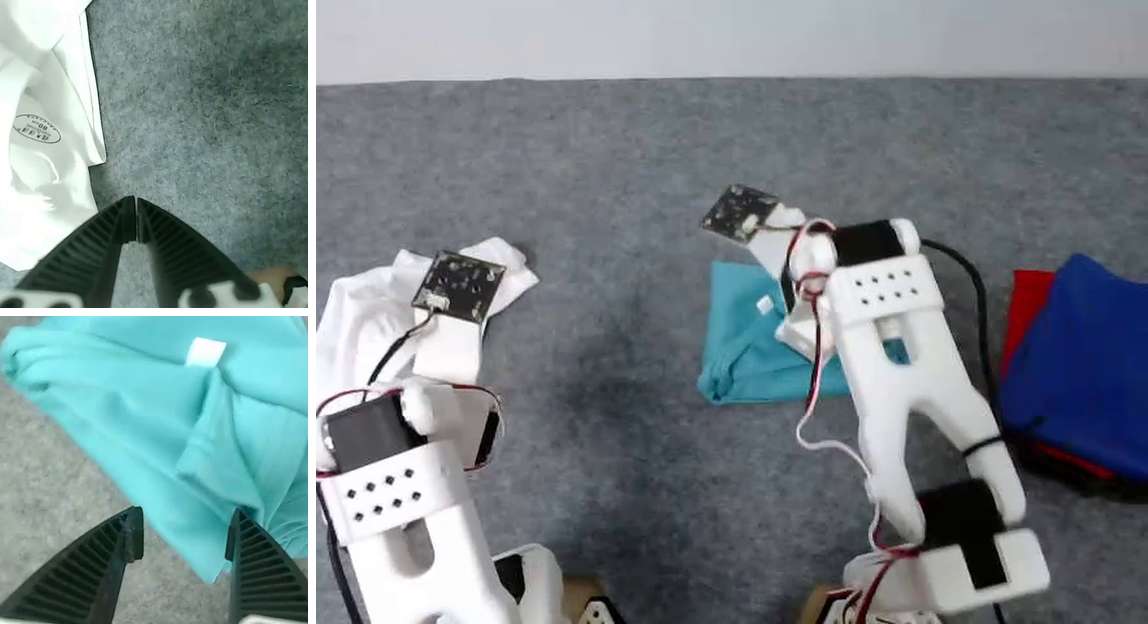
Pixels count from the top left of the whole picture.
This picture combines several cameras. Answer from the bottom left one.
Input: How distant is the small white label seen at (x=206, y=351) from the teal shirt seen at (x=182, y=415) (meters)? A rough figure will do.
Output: 0.04
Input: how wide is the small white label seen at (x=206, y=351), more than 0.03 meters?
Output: no
